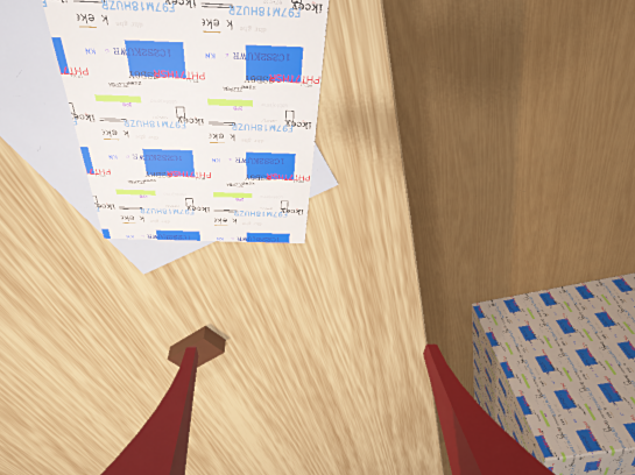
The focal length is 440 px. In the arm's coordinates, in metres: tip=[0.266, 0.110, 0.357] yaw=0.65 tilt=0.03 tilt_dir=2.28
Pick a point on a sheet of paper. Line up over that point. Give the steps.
Sheet of paper: at (192, 84)
Spot straight below the gripper: (287, 58)
Offset right in the image ≈ -0.077 m
Offset up in the image ≈ -0.020 m
Image right, in the arm's axes = (cos(yaw), sin(yaw)) = (cos(0.65), sin(0.65)) = (0.796, 0.605)
Image up, in the arm's axes = (-sin(yaw), cos(yaw)) = (-0.605, 0.796)
Move = offset right * image right + offset up * image up = -0.077 * (0.796, 0.605) + (-0.020) * (-0.605, 0.796) = (-0.049, -0.063) m
Target = tip + move = (0.266, 0.110) + (-0.049, -0.063) = (0.217, 0.047) m
Length of the move = sqrt((-0.049)^2 + (-0.063)^2) = 0.080 m
Lined up already (within 0.02 m)? 0.080 >= 0.02, so no
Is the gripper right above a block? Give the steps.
Block: at (204, 342)
Spot straight below the gripper: (287, 58)
Offset right in the image ≈ -0.099 m
Offset up in the image ≈ -0.333 m
Image right, in the arm's axes = (cos(yaw), sin(yaw)) = (cos(0.65), sin(0.65)) = (0.796, 0.605)
Image up, in the arm's axes = (-sin(yaw), cos(yaw)) = (-0.605, 0.796)
Move = offset right * image right + offset up * image up = -0.099 * (0.796, 0.605) + (-0.333) * (-0.605, 0.796) = (0.123, -0.325) m
Target = tip + move = (0.266, 0.110) + (0.123, -0.325) = (0.389, -0.215) m
Length of the move = sqrt(0.123^2 + (-0.325)^2) = 0.347 m
Lined up (within 0.02 m)? 0.347 >= 0.02, so no
